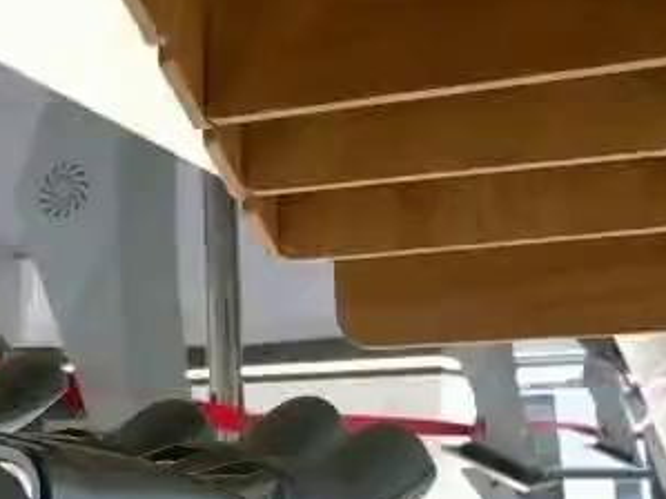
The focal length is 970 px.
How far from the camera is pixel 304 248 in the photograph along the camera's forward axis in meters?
0.24

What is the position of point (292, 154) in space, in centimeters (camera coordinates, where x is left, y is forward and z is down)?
(1.0, 22.3, -2.2)

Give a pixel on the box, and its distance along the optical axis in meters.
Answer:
(566, 18), 0.186 meters

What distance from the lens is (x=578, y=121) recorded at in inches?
8.06

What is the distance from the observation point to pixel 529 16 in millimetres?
189

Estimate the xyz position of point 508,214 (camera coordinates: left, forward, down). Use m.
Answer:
(-0.039, 0.231, -0.008)

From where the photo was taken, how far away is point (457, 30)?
0.19 meters

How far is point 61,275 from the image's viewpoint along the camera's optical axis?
4.754ft

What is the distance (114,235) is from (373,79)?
1.27 m

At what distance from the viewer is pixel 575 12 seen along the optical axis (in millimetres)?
186

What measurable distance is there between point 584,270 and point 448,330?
3.6cm

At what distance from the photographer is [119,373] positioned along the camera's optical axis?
139.8cm

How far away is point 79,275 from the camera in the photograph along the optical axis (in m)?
1.44
